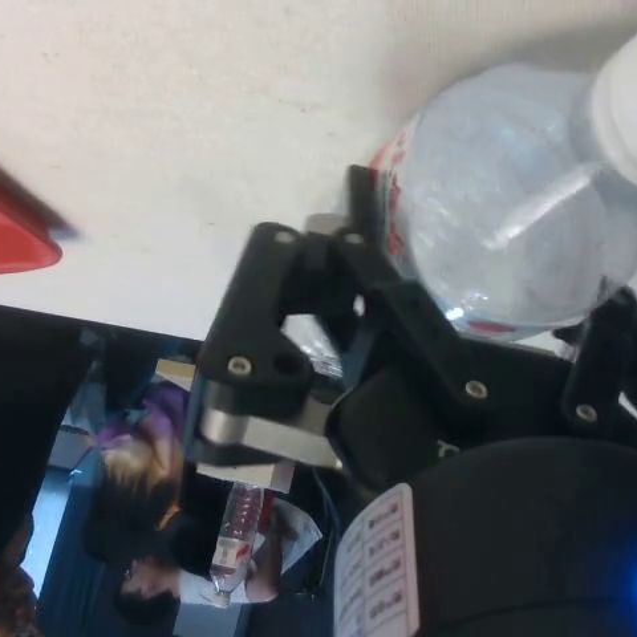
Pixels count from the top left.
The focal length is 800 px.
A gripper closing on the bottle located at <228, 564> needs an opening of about 64 millimetres.
